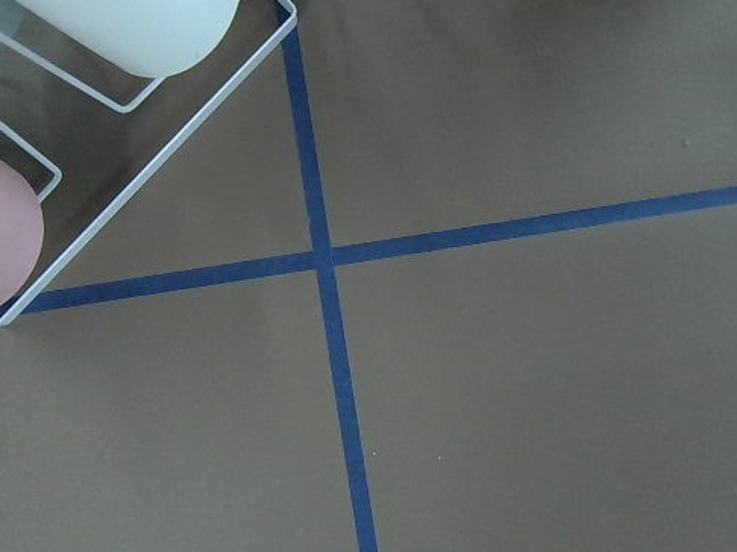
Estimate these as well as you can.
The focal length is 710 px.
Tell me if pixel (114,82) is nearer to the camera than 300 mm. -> No
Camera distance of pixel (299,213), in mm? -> 383 mm
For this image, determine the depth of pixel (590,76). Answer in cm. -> 39.5 cm
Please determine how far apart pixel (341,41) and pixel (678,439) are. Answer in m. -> 0.288 m
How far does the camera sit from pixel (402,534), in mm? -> 385 mm
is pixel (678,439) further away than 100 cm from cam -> No
